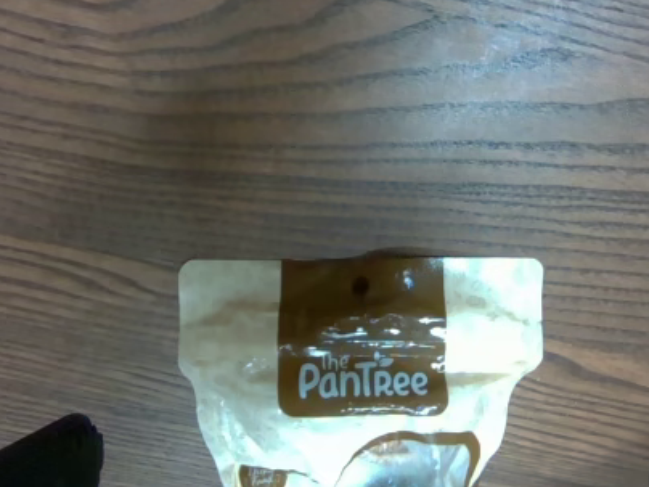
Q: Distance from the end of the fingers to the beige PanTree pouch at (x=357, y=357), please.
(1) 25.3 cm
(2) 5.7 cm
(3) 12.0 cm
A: 3
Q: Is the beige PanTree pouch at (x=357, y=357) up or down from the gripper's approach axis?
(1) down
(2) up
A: 1
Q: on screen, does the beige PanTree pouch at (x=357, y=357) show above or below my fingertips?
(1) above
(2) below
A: 1
